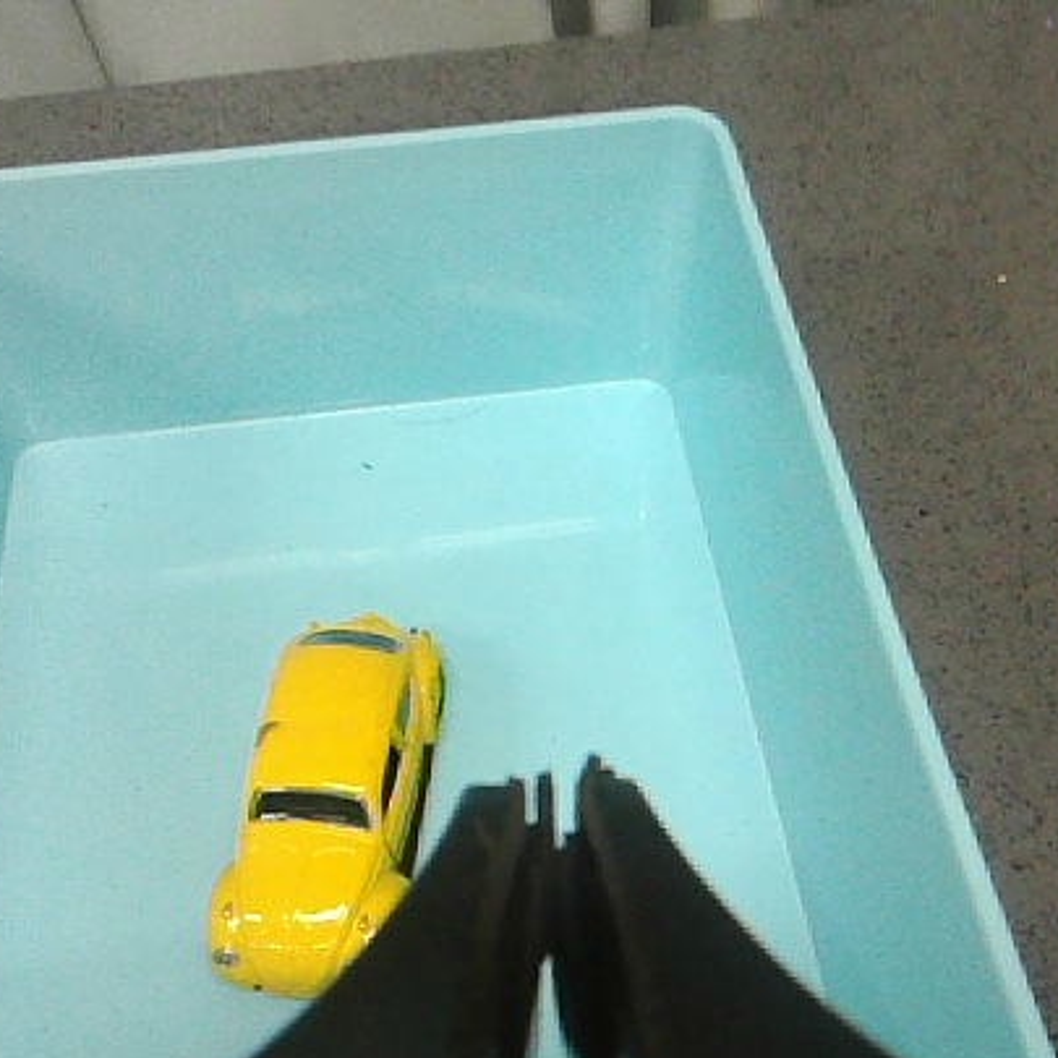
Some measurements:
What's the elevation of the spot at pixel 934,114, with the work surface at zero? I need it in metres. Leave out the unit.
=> 0.000
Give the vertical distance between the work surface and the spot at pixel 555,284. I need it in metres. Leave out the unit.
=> 0.053
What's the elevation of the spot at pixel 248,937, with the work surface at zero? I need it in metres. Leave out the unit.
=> 0.023
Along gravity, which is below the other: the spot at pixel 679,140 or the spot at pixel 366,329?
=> spot at pixel 366,329
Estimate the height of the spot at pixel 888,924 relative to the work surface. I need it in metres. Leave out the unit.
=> 0.057
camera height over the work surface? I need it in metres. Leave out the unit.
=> 0.325
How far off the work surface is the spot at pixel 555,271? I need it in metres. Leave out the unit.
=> 0.058
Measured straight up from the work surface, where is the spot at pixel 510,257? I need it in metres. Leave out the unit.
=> 0.064
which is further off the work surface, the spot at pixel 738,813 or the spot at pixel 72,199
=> spot at pixel 72,199
